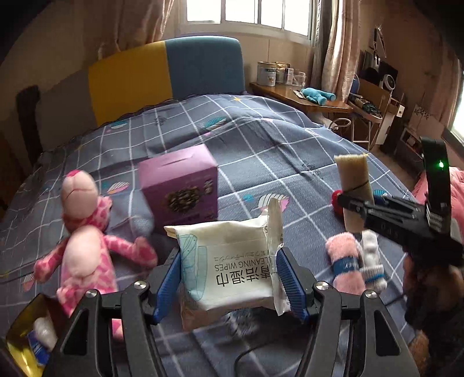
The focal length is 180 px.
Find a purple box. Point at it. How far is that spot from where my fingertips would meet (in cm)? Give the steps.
Where the fingertips would meet: at (230, 248), depth ~ 13.1 cm
Purple box: at (179, 181), depth ~ 20.8 cm
Forward = object depth - fingertip depth = 20.8 - 13.1 = 7.7 cm
Right of the fingertips ~ -6.1 cm
Down from the fingertips ~ -6.0 cm
Total distance = sqrt(forward**2 + right**2 + down**2) = sqrt(7.7**2 + (-6.1)**2 + (-6.0)**2) = 11.5 cm
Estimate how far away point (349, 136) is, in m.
1.366
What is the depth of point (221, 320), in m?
0.193
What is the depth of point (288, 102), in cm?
76.9
